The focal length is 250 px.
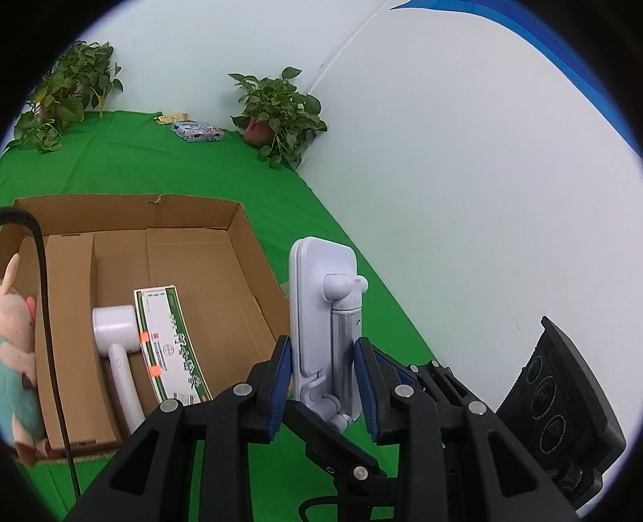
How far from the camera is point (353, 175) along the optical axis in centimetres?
81.7

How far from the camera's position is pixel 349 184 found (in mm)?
834

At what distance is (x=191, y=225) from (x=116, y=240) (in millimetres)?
152

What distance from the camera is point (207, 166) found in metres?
0.628

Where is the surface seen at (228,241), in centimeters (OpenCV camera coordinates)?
(-18.7, -7.2, 45.9)

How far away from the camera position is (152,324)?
239 mm

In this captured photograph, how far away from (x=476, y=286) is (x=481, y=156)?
1.175ft

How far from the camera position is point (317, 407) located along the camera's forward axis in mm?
114

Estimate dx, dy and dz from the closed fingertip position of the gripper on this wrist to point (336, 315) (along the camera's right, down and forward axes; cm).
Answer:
(0.7, -1.6, -0.5)

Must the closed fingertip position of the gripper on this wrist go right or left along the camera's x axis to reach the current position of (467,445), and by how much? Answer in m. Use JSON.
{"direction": "right", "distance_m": 0.043}

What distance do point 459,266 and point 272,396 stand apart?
0.647 meters

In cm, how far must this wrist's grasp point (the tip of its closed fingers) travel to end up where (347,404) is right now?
3.8

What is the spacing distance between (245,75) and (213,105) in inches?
7.67

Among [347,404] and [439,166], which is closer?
[347,404]

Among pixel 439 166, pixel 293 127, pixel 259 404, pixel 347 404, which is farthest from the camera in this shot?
pixel 293 127

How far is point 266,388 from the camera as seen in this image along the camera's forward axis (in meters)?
0.080

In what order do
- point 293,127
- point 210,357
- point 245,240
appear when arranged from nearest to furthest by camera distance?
point 210,357 < point 245,240 < point 293,127

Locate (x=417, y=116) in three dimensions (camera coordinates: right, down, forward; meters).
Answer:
(0.298, -0.518, 0.624)

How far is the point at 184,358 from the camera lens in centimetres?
24.0

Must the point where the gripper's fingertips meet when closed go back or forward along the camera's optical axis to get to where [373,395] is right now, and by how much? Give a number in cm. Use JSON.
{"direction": "back", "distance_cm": 5.2}

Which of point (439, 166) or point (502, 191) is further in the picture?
point (439, 166)

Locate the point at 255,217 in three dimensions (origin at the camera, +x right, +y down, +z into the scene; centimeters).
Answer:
(-17.1, -15.4, 59.6)

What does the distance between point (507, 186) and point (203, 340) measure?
0.739 metres

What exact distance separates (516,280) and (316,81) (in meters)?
1.164

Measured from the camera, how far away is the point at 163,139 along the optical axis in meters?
0.586

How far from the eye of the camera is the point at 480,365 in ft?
1.815

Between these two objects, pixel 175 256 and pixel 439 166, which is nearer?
pixel 175 256
